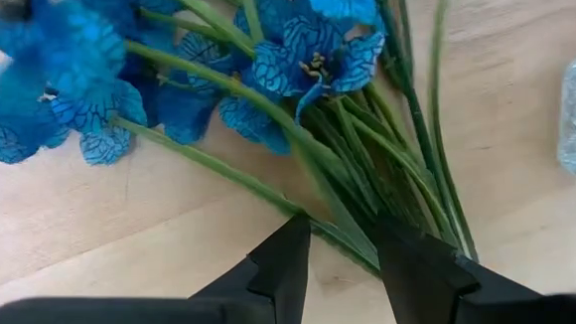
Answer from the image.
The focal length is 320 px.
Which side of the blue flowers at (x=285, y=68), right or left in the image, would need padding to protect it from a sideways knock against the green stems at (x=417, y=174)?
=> right
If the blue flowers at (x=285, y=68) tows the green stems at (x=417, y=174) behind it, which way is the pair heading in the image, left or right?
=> left
